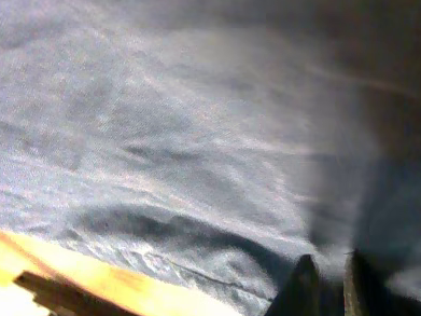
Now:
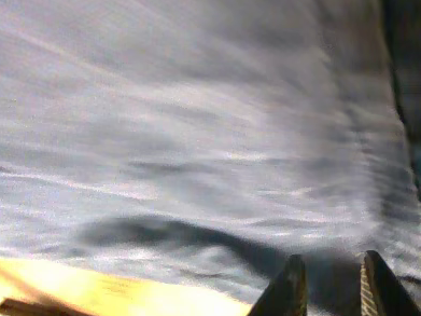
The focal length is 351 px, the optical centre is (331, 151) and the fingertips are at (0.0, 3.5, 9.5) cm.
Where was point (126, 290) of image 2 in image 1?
[135, 283]
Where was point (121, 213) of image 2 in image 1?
[118, 200]
